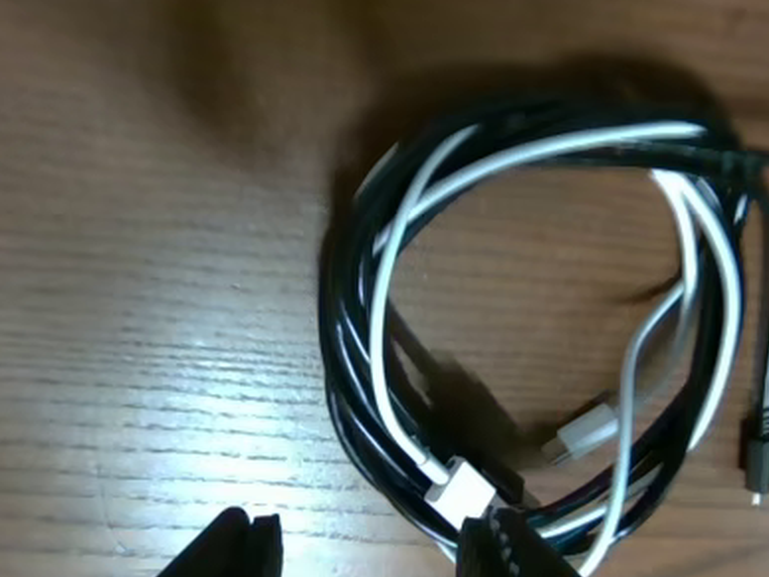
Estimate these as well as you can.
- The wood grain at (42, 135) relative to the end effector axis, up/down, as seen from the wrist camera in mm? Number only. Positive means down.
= -47
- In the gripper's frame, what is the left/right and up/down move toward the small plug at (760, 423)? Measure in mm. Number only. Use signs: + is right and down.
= (123, 46)
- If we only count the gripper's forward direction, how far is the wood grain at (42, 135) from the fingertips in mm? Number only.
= 70
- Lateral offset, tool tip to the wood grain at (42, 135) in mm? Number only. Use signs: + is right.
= -70
